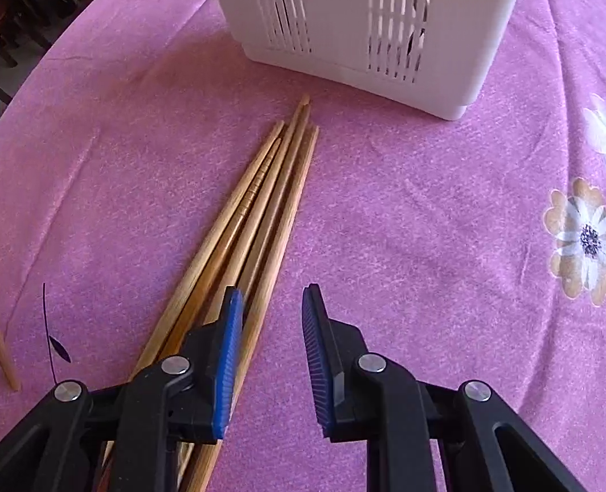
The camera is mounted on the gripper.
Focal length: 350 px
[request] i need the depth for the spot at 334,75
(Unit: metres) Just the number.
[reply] 0.167
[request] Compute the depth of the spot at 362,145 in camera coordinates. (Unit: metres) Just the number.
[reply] 0.162
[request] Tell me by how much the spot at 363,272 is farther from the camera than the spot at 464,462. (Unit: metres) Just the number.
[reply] 0.087
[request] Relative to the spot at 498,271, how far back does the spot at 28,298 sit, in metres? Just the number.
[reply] 0.021
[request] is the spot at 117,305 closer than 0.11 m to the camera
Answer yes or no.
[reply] no
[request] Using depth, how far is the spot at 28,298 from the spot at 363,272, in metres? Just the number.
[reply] 0.188
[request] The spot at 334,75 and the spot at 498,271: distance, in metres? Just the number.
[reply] 0.125
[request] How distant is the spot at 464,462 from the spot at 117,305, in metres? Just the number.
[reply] 0.158
